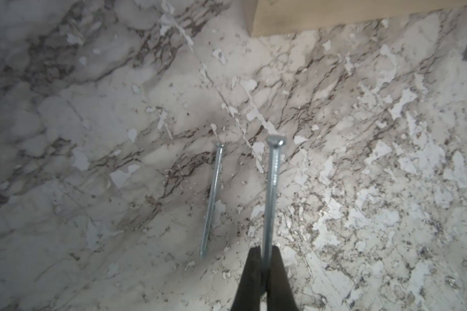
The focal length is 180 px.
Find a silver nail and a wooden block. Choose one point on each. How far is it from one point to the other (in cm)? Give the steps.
Silver nail: pixel (220, 145), depth ≈ 11.5 cm
Wooden block: pixel (281, 9), depth ≈ 9.7 cm
Difference in the image plane ≈ 7.6 cm
Depth difference = 11.5 − 9.7 = 1.8 cm
Straight-line distance = √(difference in the image plane² + depth difference²) = √(7.6² + 1.8²) = 7.8 cm
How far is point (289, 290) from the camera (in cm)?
6.6
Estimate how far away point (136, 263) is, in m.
0.113
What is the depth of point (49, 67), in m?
0.103
